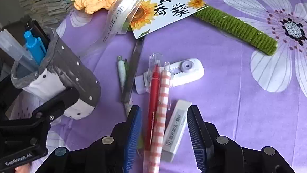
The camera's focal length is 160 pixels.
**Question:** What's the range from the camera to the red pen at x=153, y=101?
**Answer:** 16.1 cm.

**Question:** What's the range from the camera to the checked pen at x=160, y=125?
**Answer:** 14.5 cm.

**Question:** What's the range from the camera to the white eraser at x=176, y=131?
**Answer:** 14.9 cm.

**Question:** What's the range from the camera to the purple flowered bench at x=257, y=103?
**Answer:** 15.5 cm.

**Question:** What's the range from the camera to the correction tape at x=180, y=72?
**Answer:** 18.0 cm.

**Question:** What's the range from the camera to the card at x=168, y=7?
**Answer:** 22.3 cm.

